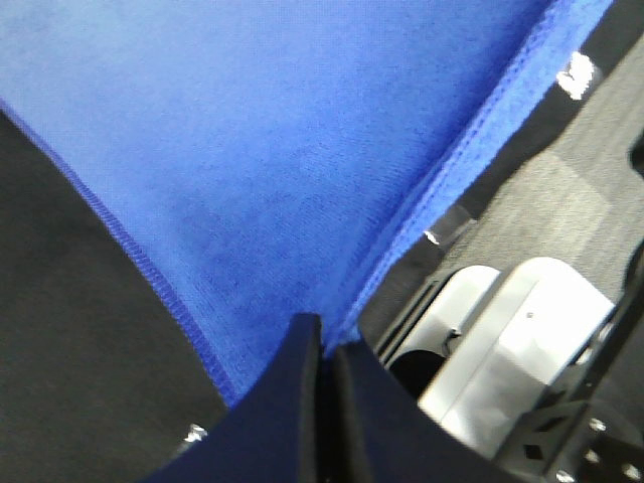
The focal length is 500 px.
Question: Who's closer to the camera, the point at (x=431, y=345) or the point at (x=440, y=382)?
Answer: the point at (x=440, y=382)

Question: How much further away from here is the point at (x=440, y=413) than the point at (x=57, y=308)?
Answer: around 0.256 m

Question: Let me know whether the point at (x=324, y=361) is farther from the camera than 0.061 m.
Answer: yes

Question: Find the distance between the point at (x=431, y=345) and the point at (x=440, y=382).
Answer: around 0.211 m

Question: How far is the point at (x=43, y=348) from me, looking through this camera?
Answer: around 0.376 m

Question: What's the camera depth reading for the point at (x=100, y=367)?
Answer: around 0.381 m

